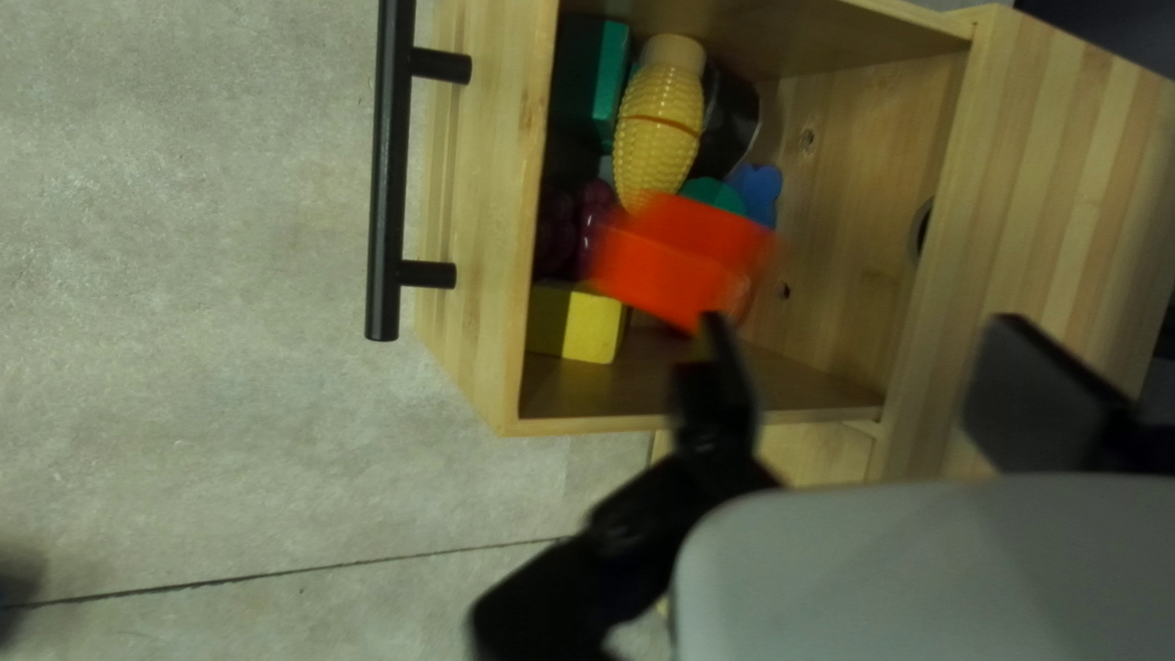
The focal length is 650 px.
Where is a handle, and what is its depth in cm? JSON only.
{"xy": [388, 183], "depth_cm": 23.3}
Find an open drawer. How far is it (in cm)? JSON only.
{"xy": [484, 233], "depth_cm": 21.7}
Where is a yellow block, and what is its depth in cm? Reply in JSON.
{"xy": [578, 323], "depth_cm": 28.0}
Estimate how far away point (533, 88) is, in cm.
18.2
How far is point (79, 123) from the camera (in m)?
0.250
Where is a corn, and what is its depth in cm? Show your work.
Position in the image: (659, 128)
Edge pixels: (618, 115), (702, 132)
Size in the image = √((702 − 618)² + (132 − 115)²) = 86 px
Real size ≈ 3.8 cm
Distance = focal length × real size ÷ size in the image = 650 × 3.8 ÷ 86 = 28.7 cm
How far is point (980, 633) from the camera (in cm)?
6.4
